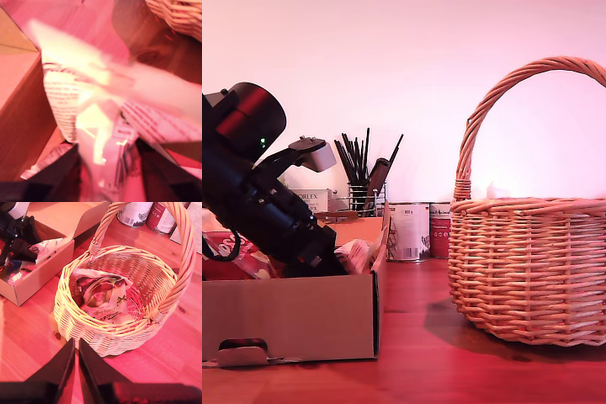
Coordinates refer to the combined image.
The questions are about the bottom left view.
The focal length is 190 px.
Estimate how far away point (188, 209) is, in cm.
53.6
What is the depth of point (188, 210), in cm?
53.5
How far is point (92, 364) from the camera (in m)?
0.093
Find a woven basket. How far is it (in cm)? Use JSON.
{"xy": [104, 336], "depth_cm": 28.2}
